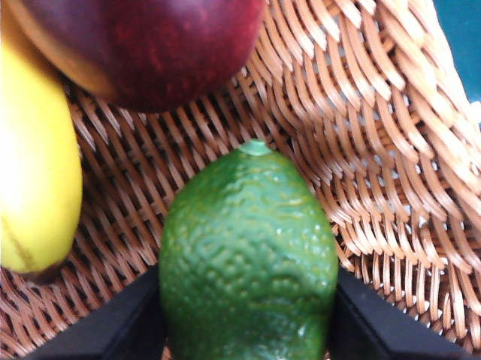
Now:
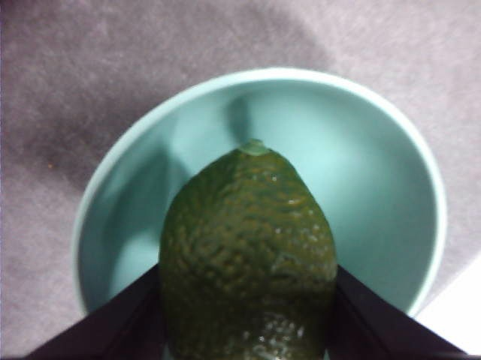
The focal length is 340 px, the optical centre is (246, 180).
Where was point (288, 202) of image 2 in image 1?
moved
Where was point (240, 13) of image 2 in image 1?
out of view
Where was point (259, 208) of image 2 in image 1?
moved
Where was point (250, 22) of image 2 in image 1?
out of view
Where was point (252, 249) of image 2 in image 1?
moved
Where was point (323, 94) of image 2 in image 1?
out of view
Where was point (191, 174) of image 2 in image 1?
out of view
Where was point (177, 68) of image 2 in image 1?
out of view
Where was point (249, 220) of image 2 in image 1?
moved
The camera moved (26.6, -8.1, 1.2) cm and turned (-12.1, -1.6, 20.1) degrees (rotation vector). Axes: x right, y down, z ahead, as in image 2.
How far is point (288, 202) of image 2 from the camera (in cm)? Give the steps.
Match in image 1: it moved, so can't triangulate
Estimated depth ≈ 8.3 cm
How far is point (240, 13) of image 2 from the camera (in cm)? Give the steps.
Match in image 1: out of view, so can't triangulate
Estimated depth ≈ 13.8 cm
